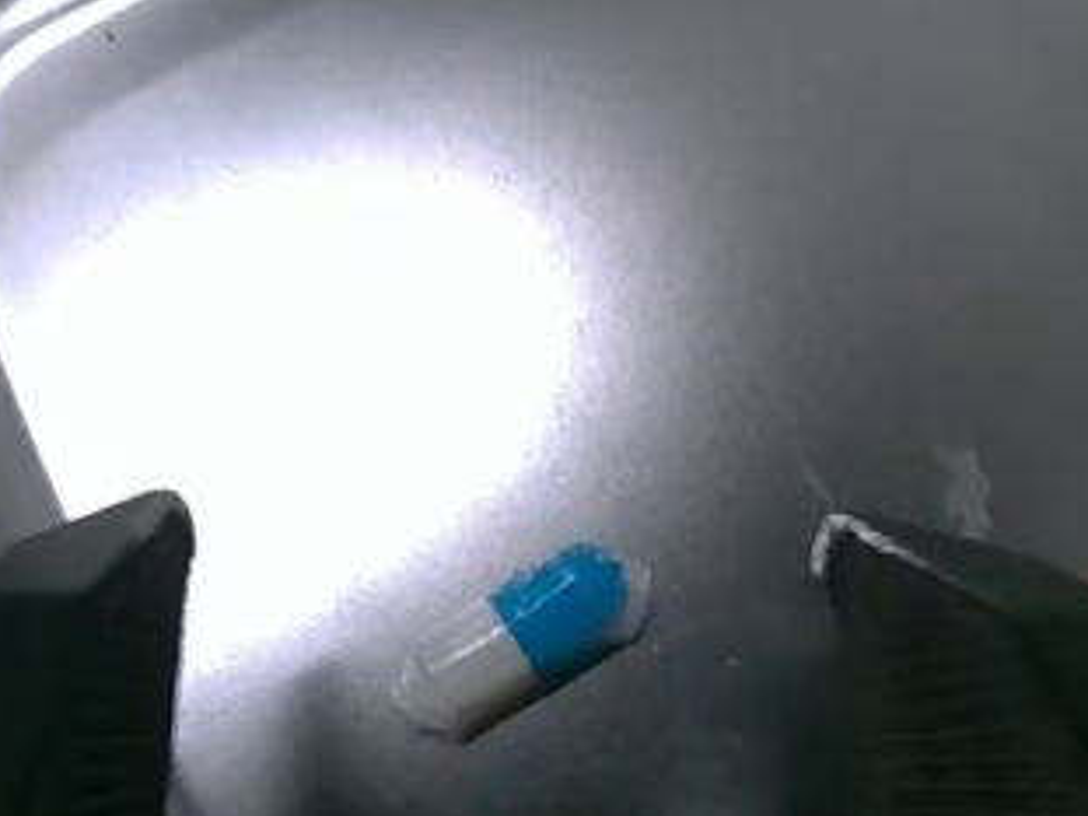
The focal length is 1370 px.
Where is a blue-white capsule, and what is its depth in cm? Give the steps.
Position in the image: (512, 635)
Endpoints: (406, 714), (641, 569)
Apparent span = √((641 − 406)² + (714 − 569)²) = 276 px
True span ≈ 2.5 cm
Distance from the camera = focal length × true span / apparent span = 1370 × 2.5 / 276 = 12.4 cm
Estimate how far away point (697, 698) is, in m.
0.120
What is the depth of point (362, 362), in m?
0.134
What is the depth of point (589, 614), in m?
0.121
